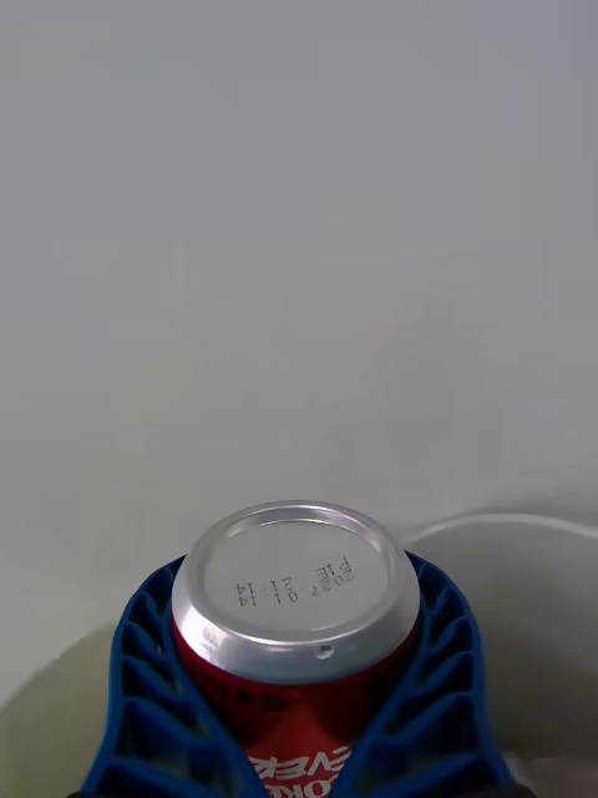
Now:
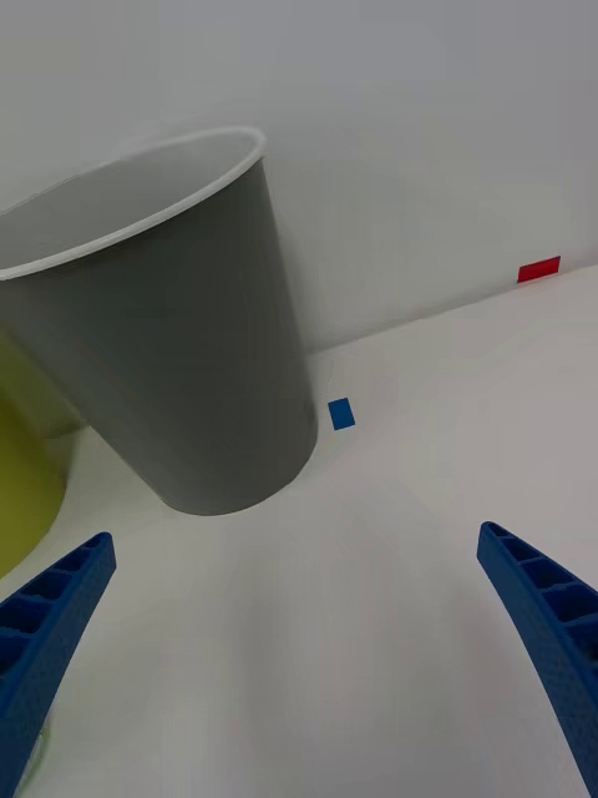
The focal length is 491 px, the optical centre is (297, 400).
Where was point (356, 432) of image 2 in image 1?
out of view
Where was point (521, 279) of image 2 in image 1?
out of view
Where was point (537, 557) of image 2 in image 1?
on the gripper
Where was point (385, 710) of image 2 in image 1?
out of view
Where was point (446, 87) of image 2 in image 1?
out of view
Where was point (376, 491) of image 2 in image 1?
out of view
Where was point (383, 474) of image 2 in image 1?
out of view
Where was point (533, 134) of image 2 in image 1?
out of view
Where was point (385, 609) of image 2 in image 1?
out of view
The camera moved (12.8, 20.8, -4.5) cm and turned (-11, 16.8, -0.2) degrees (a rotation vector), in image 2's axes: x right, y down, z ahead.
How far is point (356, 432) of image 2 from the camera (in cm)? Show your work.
Same point in image 1: out of view, so can't triangulate
Estimated depth ≈ 41.2 cm
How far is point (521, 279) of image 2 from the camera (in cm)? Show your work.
Same point in image 1: out of view, so can't triangulate
Estimated depth ≈ 51.1 cm
